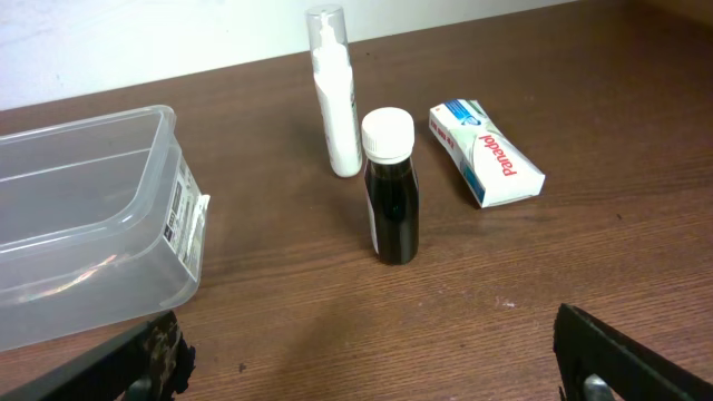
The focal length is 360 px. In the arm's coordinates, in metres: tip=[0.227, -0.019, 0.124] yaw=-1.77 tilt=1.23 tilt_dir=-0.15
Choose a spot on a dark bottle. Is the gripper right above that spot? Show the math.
Dark bottle: pixel (387, 124)
Spot straight below the gripper: below the image
Error right in the image ≈ 0.015 m
Error up in the image ≈ 0.134 m
Image right, in the arm's axes = (cos(yaw), sin(yaw)) = (cos(-1.77), sin(-1.77)) = (-0.198, -0.980)
Image up, in the arm's axes = (-sin(yaw), cos(yaw)) = (0.980, -0.198)
Move = error right · image right + error up · image up = 0.015 · (-0.198, -0.980) + 0.134 · (0.980, -0.198) = (0.128, -0.041) m
Target = tip + move = (0.227, -0.019) + (0.128, -0.041) = (0.355, -0.060) m
Length of the move = √(0.128² + (-0.041)²) = 0.134 m
Lined up (within 0.02 m)? 0.134 ≥ 0.02, so no
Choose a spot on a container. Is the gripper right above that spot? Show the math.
Container: pixel (105, 204)
Spot straight below the gripper: below the image
Error right in the image ≈ -0.240 m
Error up in the image ≈ 0.182 m
Image right, in the arm's axes = (cos(yaw), sin(yaw)) = (cos(-1.77), sin(-1.77)) = (-0.198, -0.980)
Image up, in the arm's axes = (-sin(yaw), cos(yaw)) = (0.980, -0.198)
Move = error right · image right + error up · image up = -0.240 · (-0.198, -0.980) + 0.182 · (0.980, -0.198) = (0.226, 0.199) m
Target = tip + move = (0.227, -0.019) + (0.226, 0.199) = (0.453, 0.180) m
Length of the move = √(0.226² + 0.199²) = 0.301 m
Lined up (within 0.02 m)? 0.301 ≥ 0.02, so no
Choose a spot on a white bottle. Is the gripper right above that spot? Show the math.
White bottle: pixel (325, 16)
Spot straight below the gripper: below the image
Error right in the image ≈ -0.022 m
Error up in the image ≈ 0.242 m
Image right, in the arm's axes = (cos(yaw), sin(yaw)) = (cos(-1.77), sin(-1.77)) = (-0.198, -0.980)
Image up, in the arm's axes = (-sin(yaw), cos(yaw)) = (0.980, -0.198)
Move = error right · image right + error up · image up = -0.022 · (-0.198, -0.980) + 0.242 · (0.980, -0.198) = (0.242, -0.026) m
Target = tip + move = (0.227, -0.019) + (0.242, -0.026) = (0.469, -0.045) m
Length of the move = √(0.242² + (-0.026)²) = 0.243 m
Lined up (within 0.02 m)? 0.243 ≥ 0.02, so no
